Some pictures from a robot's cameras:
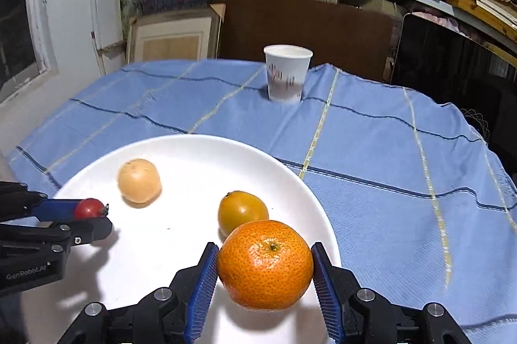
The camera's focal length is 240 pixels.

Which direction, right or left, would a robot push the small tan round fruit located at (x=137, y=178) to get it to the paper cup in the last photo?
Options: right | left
right
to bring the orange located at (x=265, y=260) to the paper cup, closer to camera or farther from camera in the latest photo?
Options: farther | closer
farther
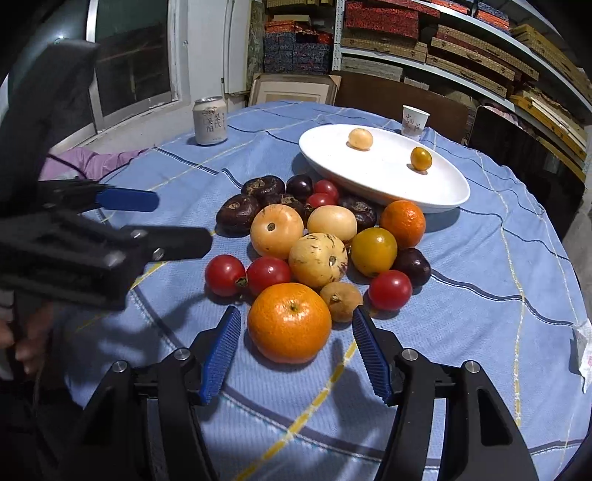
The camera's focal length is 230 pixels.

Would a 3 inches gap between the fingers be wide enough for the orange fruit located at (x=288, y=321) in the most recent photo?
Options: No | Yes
Yes
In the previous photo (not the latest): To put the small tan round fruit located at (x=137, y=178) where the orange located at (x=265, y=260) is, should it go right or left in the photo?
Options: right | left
right
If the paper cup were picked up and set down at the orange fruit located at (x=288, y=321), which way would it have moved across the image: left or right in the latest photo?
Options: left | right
left
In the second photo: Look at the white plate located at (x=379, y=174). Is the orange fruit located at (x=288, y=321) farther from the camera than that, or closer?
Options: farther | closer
closer
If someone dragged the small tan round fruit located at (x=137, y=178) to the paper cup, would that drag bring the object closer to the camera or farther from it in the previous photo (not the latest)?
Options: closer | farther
farther
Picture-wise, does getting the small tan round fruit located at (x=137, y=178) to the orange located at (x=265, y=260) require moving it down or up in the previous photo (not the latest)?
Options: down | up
down
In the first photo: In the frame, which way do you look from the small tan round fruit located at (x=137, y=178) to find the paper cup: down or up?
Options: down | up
up
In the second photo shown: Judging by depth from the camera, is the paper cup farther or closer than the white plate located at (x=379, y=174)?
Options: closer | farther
farther
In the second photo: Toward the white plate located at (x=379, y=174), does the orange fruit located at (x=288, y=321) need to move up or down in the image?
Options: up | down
up
